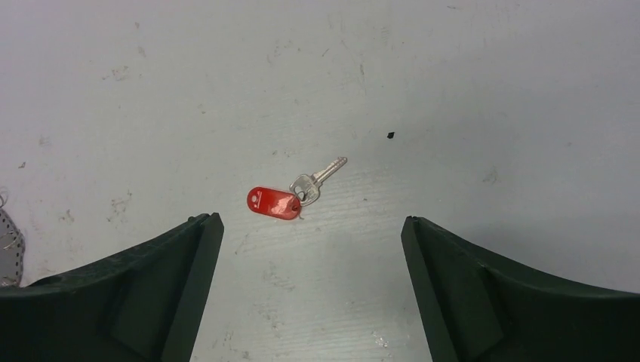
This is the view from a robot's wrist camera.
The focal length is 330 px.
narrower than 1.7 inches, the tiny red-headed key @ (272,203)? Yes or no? yes
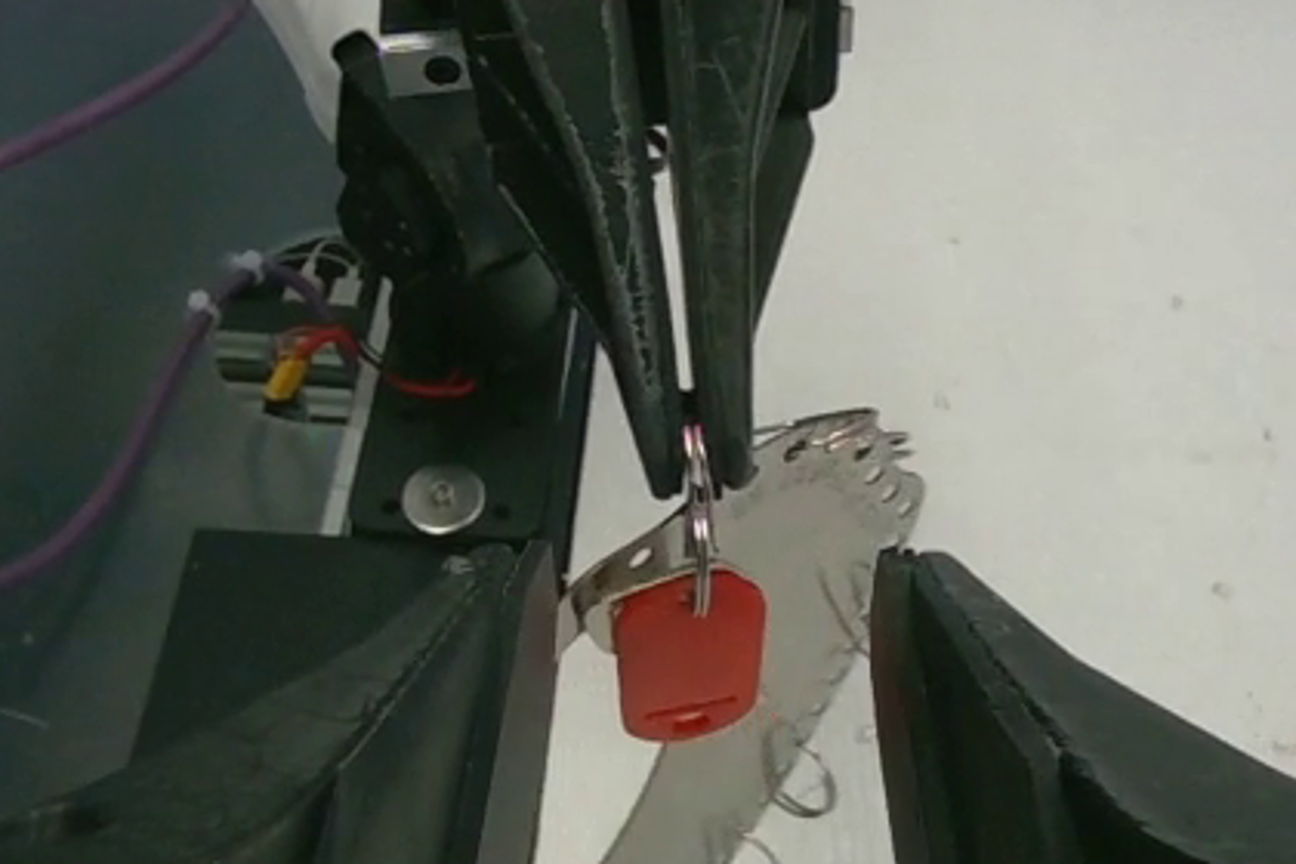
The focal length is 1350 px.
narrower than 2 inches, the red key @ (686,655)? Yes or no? yes
